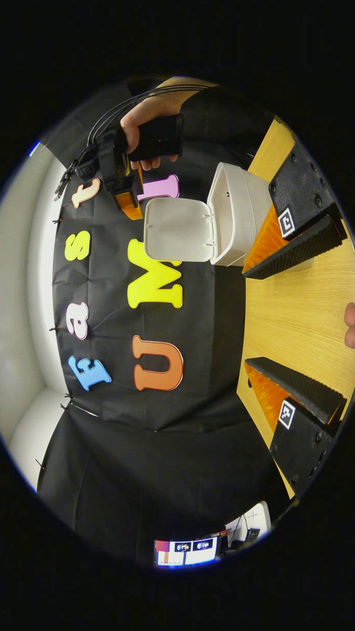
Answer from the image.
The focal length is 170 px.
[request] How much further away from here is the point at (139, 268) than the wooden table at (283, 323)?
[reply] 39.5 cm.
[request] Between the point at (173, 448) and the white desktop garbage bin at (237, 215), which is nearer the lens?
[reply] The white desktop garbage bin at (237, 215).
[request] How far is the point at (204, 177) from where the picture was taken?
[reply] 64.9 cm.
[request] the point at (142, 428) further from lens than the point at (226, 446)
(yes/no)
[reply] Yes.
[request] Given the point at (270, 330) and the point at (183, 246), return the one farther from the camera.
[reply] The point at (270, 330).
